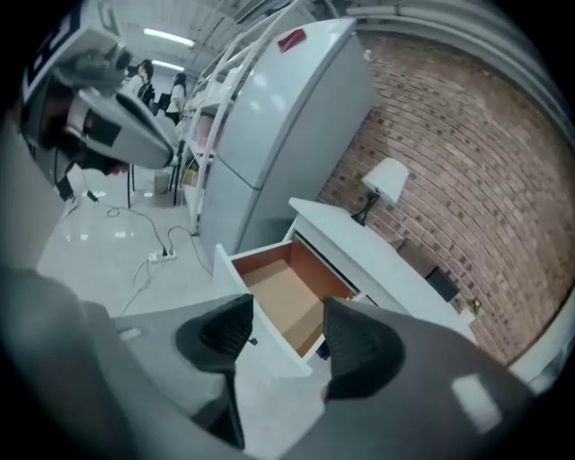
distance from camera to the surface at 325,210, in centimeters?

Approx. 52.6cm.

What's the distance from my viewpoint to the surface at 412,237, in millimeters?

Approx. 627mm.

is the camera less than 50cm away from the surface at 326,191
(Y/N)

N.

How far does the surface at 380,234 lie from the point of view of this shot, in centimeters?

Approx. 74.7cm.

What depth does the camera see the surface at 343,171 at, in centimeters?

Approx. 85.8cm.

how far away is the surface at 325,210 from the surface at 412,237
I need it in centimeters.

Approx. 60.1cm.

